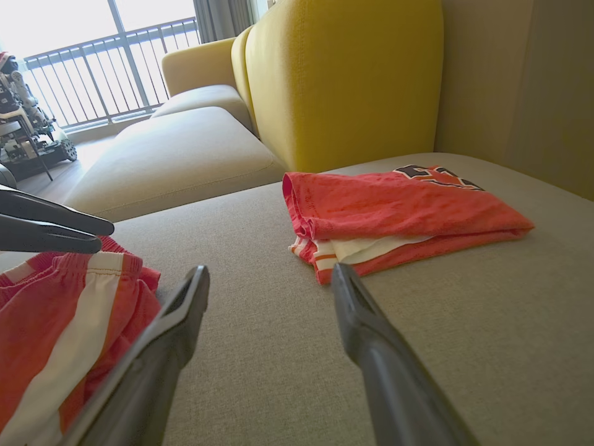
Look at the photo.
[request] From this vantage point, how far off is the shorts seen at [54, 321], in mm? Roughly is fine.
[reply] 180
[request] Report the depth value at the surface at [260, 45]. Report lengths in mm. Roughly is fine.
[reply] 944
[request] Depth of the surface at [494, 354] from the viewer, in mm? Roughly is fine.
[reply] 209
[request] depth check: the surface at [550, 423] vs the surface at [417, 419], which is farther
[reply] surface at [550, 423]
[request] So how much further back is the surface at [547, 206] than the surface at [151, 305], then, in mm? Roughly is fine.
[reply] 124
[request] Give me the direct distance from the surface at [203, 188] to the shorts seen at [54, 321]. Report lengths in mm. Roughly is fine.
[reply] 531
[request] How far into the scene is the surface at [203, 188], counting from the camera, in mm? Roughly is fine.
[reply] 689
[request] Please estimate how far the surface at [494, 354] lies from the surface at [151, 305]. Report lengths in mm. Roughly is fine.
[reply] 251
